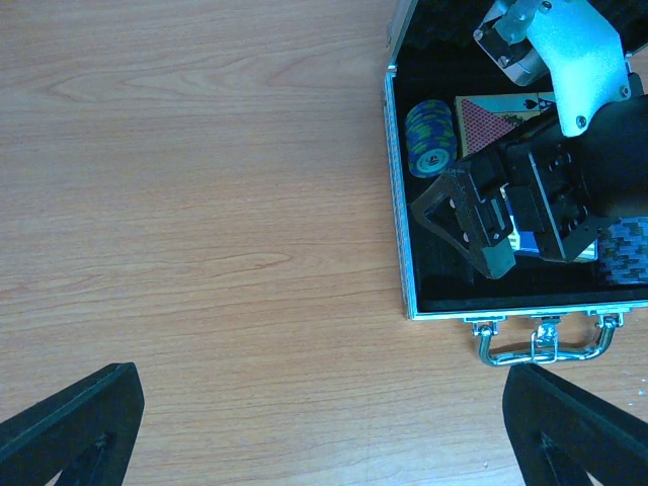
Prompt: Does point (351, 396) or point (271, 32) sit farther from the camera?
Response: point (271, 32)

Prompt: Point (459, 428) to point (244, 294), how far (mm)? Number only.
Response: 199

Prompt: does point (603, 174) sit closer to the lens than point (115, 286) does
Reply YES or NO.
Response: YES.

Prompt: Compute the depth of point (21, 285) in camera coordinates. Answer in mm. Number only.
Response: 329

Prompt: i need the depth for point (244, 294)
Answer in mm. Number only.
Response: 326

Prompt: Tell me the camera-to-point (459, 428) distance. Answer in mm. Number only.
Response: 304

